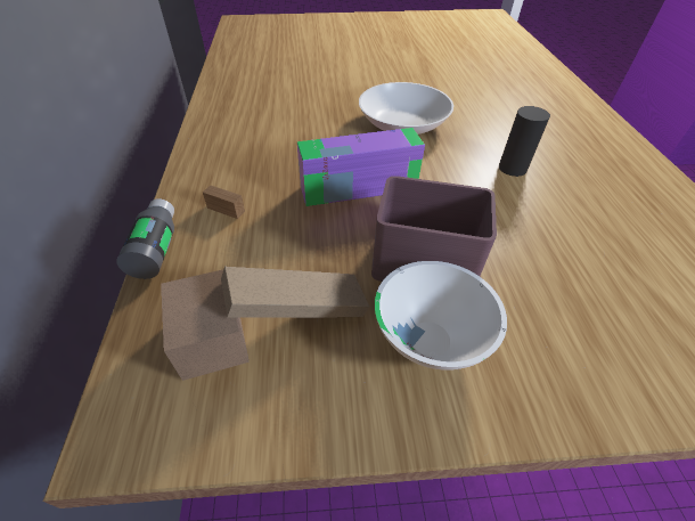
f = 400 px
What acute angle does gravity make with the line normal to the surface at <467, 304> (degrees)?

~55°

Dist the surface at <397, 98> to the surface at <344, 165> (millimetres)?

~293 millimeters

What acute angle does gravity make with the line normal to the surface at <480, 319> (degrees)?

~56°

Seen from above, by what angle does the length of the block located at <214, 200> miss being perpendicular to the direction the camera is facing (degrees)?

~25°

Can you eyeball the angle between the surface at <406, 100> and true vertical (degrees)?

~51°

